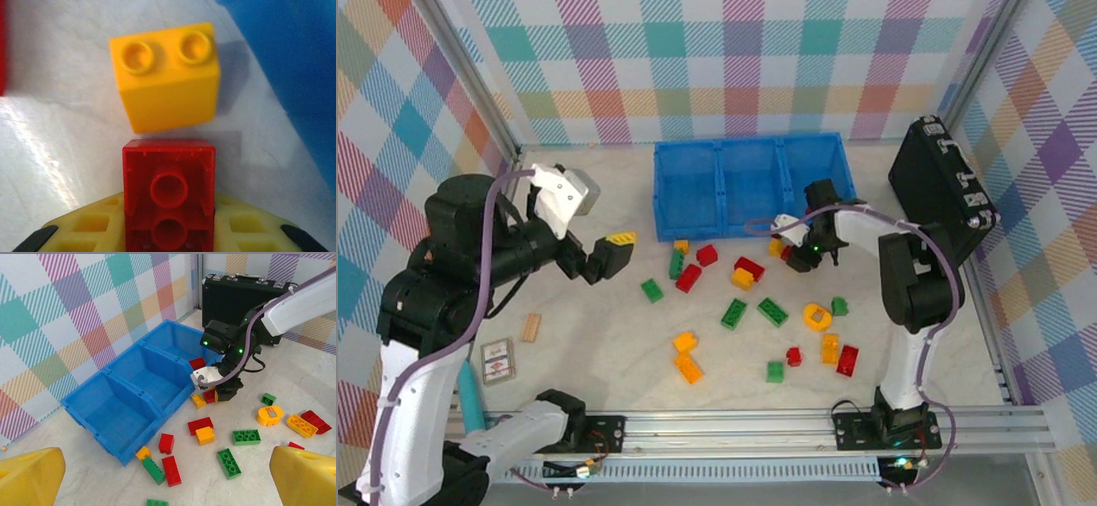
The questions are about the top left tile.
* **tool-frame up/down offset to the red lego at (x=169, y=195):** 1.8 centimeters up
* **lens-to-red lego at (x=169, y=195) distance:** 7.4 centimeters
